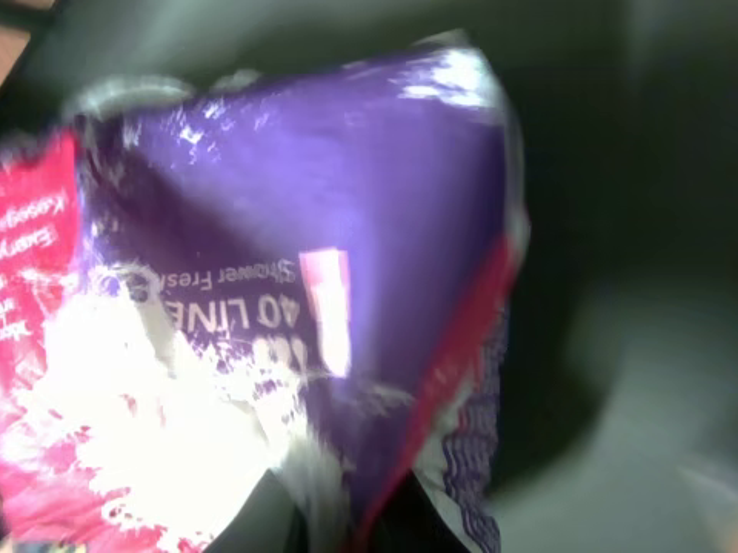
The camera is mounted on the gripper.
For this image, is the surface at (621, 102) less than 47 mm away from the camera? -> no
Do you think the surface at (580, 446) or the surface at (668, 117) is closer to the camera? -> The nearer one is the surface at (668, 117).
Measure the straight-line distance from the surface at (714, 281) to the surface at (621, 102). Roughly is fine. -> My estimate is 40 mm.
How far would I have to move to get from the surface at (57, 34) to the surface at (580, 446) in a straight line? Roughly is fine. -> roughly 168 mm
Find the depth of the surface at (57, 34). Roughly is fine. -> It's about 123 mm away.
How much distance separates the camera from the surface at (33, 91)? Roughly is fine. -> 133 mm from the camera.
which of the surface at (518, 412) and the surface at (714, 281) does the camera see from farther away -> Probably the surface at (518, 412).
